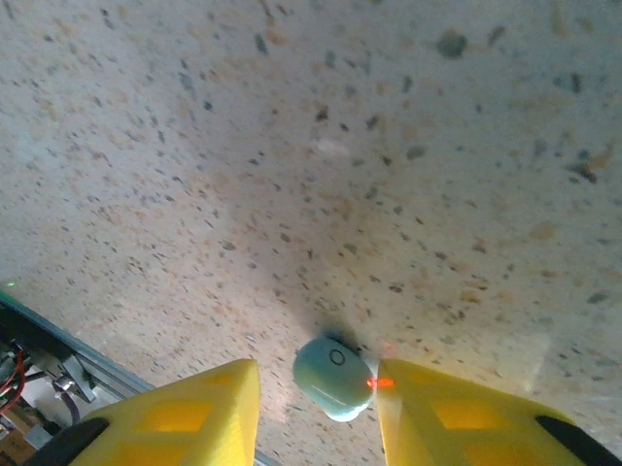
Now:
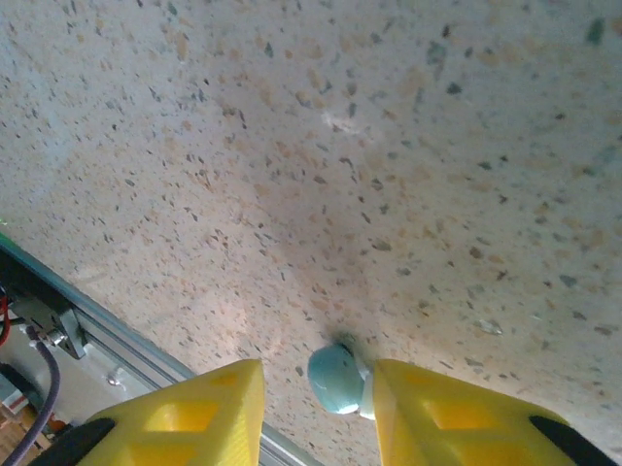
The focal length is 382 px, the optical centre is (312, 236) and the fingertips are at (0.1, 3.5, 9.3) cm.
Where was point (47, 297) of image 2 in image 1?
[50, 347]
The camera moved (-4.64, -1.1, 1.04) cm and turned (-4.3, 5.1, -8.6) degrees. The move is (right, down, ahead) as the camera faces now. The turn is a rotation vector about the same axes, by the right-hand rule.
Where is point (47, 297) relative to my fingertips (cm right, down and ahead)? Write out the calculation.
Same point in image 1: (50, 347)
Lens distortion: small
With the camera's turn undone = (50, 347) rotated by (4.3, -5.1, 8.6) degrees = (-11, 278)
Disparity in x = -11 - 47 = -58 px
Pixels from centre = -11 - 312 = -323 px
Depth = (focal length · move right - pixels from centre · move ahead) / disparity = (382 · (-4.64) - (-323) · 1.04) / (-58) = (-1772.48 - (-335.92)) / (-58) = -1436.56 / (-58) = 24.8 cm
Right of the camera ≈ -17.5 cm
Down from the camera ≈ 4.0 cm
Offset = (right, down, depth) - fingertips = (-17.5, 4.0, 24.8) - (0.1, 3.5, 9.3) = (-17.6, 0.5, 15.5) cm
Between the fingers? no
